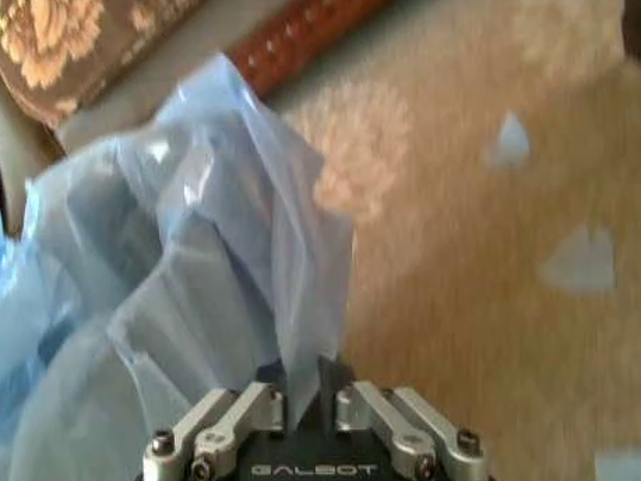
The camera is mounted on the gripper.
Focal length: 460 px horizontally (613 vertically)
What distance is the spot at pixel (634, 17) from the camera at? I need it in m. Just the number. 0.495
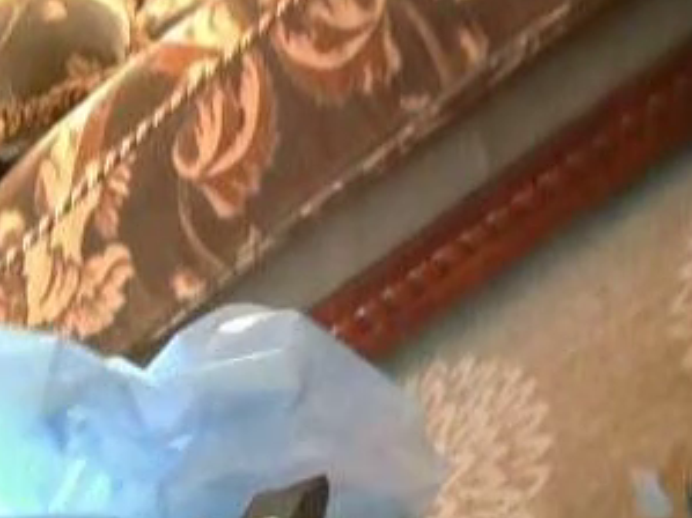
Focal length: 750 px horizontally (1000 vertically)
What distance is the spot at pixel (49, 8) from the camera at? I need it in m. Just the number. 1.095
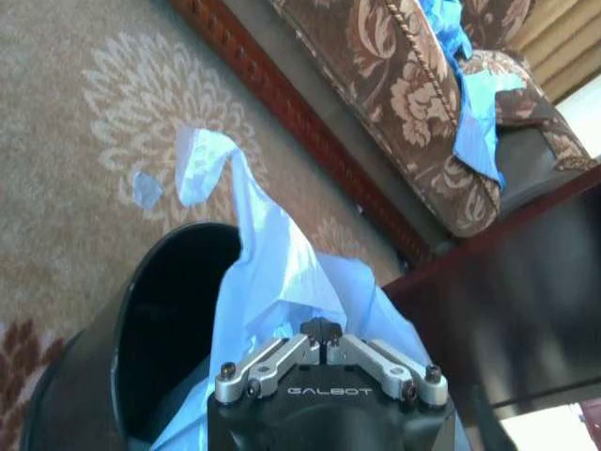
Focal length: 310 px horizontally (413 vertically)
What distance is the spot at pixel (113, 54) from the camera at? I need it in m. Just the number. 0.611
